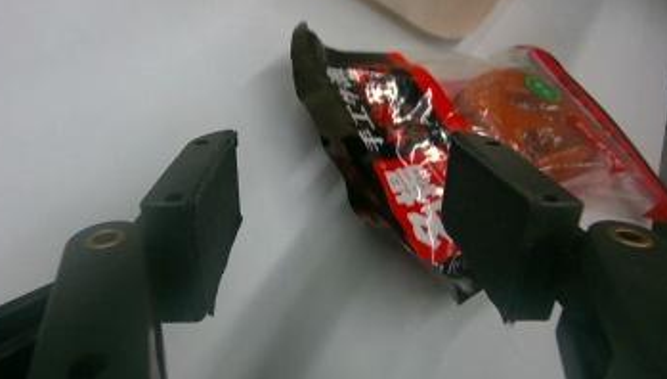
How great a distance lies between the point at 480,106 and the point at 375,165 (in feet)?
0.184

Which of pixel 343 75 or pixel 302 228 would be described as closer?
pixel 302 228

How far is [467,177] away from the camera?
99 millimetres

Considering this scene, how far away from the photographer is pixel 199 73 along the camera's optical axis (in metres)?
0.168

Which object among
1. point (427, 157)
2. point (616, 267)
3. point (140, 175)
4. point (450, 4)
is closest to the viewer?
point (616, 267)

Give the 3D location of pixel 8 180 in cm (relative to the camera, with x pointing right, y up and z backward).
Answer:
(-10.2, 0.3, -12.5)

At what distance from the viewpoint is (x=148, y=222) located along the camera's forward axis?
0.073 metres

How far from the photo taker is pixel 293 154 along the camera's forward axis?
15.9 centimetres

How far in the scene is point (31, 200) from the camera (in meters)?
0.124

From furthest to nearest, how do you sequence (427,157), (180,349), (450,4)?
(450,4)
(427,157)
(180,349)

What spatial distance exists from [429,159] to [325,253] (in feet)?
0.175

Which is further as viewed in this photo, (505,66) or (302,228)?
(505,66)

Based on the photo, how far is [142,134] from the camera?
14.6cm

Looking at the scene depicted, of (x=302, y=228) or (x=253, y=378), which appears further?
(x=302, y=228)

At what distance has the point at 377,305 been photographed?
5.34 inches

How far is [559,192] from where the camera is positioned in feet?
0.264

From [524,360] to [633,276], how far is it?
8.7cm

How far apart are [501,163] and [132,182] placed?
112 mm

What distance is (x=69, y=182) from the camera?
130 millimetres

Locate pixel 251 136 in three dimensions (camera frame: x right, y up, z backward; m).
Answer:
(-0.032, 0.020, -0.158)

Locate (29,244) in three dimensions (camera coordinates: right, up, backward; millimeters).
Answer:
(-89, -16, -117)

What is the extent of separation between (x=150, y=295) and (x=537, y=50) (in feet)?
0.728

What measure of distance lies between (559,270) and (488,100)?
109 mm
